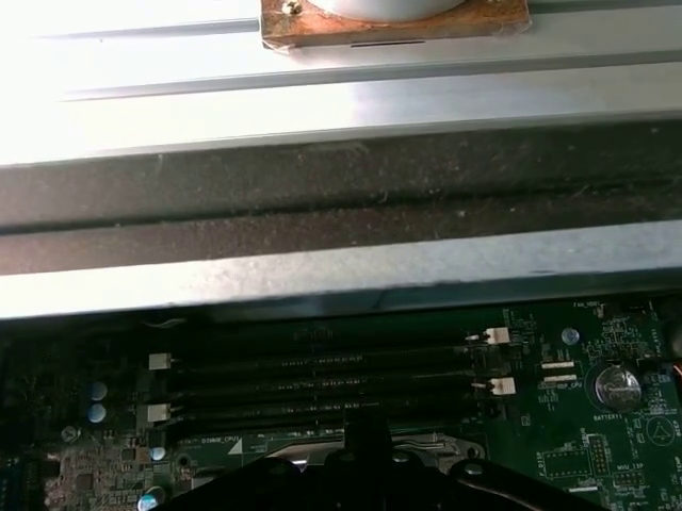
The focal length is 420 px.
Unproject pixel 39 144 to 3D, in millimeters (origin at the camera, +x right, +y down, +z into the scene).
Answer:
(-173, -67, 239)

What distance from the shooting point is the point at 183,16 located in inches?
10.08

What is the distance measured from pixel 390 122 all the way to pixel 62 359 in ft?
0.67

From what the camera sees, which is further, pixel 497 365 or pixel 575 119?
pixel 575 119

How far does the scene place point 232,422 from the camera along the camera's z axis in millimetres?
185

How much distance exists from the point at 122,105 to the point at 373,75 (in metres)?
0.15

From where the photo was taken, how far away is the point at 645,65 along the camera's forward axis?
0.802ft

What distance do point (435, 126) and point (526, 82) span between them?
0.201 ft

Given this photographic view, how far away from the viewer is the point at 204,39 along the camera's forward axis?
0.25 metres

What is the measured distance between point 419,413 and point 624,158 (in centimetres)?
15.6

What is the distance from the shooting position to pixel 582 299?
0.646 feet

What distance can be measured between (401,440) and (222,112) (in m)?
0.20

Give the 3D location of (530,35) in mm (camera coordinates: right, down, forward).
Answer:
(113, -135, 250)

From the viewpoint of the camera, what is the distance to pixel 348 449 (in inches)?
4.48

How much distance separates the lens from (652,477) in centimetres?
18.1

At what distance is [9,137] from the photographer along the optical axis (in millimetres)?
240

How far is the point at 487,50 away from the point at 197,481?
27.4 centimetres

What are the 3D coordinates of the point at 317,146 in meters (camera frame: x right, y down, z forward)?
(-0.003, -0.014, 0.050)

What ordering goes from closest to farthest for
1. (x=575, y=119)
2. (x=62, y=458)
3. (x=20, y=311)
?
1. (x=20, y=311)
2. (x=62, y=458)
3. (x=575, y=119)

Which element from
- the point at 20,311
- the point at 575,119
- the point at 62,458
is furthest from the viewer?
the point at 575,119

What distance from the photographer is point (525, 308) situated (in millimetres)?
197

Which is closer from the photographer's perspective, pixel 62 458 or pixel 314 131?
pixel 62 458

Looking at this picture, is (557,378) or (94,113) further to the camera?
(94,113)
